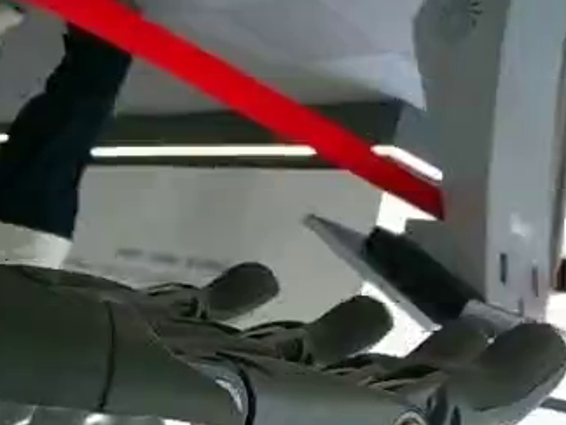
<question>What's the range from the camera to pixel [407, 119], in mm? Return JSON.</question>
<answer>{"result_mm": 3222}</answer>
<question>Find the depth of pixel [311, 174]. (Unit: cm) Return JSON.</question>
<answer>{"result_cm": 353.3}</answer>
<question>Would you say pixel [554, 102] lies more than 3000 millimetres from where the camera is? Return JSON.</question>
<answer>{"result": false}</answer>
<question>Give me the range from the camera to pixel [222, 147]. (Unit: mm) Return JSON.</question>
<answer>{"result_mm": 3890}</answer>
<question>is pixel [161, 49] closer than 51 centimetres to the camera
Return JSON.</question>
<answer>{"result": false}</answer>
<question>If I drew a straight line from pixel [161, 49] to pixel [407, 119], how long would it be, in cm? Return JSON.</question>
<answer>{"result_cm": 246.0}</answer>
